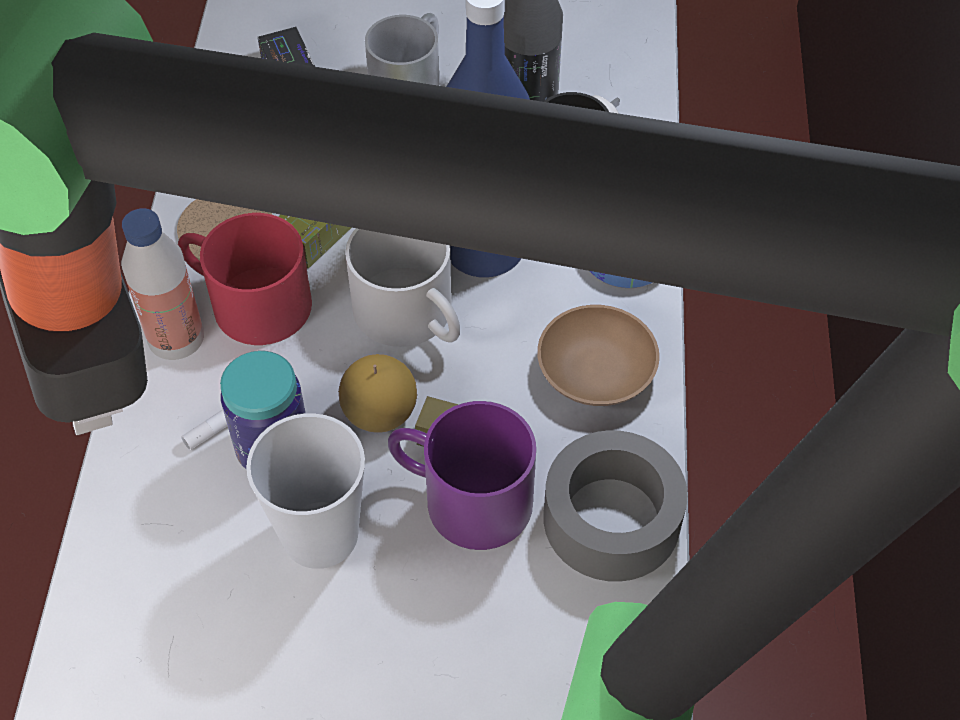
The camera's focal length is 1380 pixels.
The z-distance from the camera to the mug @ 400,306 is forty-seven inches.
The z-distance from the camera to the bottle @ 160,287 is forty-five inches.
Of the spot at pixel 906,403 and the cup @ 309,481, the one nearer the lens is the spot at pixel 906,403.
Relative to the camera, the spot at pixel 719,199 sits at a depth of nineteen inches.
The picture puts the spot at pixel 835,655 at a depth of seventy inches.
In this image, the depth of the spot at pixel 521,504 is roughly forty-three inches.
